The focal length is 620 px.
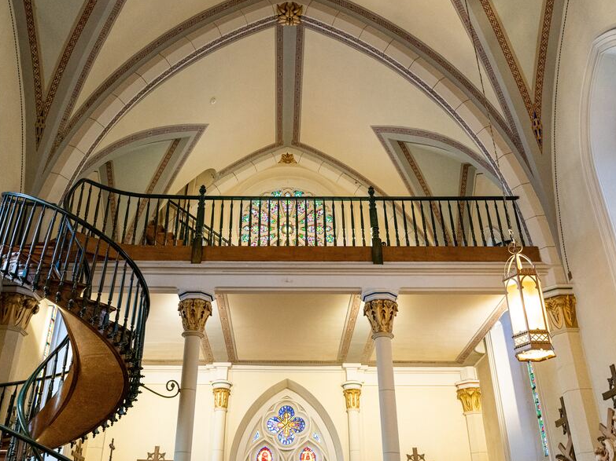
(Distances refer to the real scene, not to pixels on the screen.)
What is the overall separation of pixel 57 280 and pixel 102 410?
1.79m

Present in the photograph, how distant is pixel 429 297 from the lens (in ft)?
29.5

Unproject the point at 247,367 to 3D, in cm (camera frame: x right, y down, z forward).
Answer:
(-115, 259, 1170)

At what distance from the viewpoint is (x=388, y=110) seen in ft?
35.7

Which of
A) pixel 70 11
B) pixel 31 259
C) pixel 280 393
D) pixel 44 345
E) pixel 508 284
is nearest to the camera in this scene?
pixel 508 284

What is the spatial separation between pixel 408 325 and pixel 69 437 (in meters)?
5.37

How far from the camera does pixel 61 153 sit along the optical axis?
844 centimetres

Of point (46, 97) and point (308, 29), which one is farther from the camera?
point (308, 29)

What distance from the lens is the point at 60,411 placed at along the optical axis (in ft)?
22.3

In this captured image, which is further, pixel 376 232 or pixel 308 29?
pixel 308 29

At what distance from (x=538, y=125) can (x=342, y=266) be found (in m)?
3.29

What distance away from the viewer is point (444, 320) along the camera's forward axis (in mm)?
9843

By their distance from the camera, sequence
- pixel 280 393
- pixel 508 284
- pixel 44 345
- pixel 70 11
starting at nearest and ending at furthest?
pixel 508 284, pixel 70 11, pixel 44 345, pixel 280 393

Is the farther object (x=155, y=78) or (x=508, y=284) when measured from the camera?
(x=155, y=78)

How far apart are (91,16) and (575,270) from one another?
7.07 m

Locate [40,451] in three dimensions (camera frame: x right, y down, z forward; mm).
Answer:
(-2425, 2005, 5552)

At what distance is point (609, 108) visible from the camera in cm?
749

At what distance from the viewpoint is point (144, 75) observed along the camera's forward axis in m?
9.18

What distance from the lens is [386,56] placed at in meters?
9.79

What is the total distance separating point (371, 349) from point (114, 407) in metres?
5.16

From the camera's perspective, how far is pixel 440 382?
1186cm

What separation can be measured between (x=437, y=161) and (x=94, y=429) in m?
7.40

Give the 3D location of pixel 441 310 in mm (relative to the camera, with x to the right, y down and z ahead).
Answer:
(2019, 1213, 9455)
